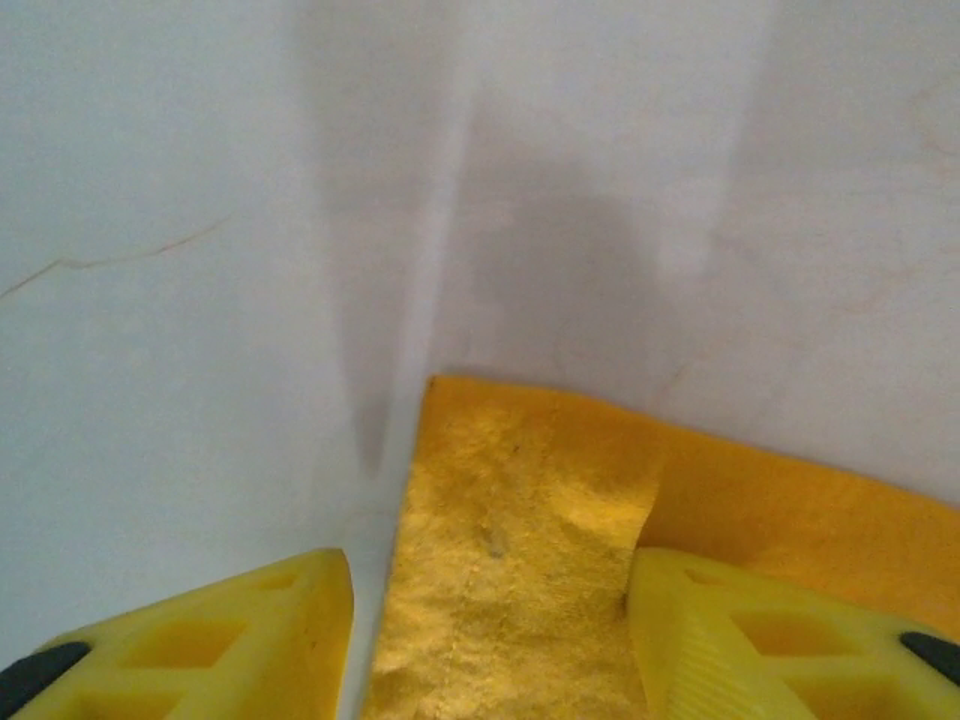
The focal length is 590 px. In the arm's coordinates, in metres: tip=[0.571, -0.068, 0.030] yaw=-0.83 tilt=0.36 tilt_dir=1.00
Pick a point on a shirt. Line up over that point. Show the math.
Shirt: pixel (509, 510)
Where the gripper would land: (491, 574)
Error right in the picture ≈ 0.003 m
Error up in the picture ≈ 0.011 m
Picture right, in the arm's axes = (cos(yaw), sin(yaw)) = (cos(-0.83), sin(-0.83)) = (0.675, -0.738)
Picture up, in the arm's axes = (-sin(yaw), cos(yaw)) = (0.738, 0.675)
Move = error right × picture right + error up × picture up = 0.003 × (0.675, -0.738) + 0.011 × (0.738, 0.675) = (0.010, 0.005) m
Goal = tip + move = (0.571, -0.068) + (0.010, 0.005) = (0.581, -0.063) m
Length of the move = √(0.010² + 0.005²) = 0.011 m
Lined up to begin with (within 0.02 m)? 0.011 < 0.02, so yes
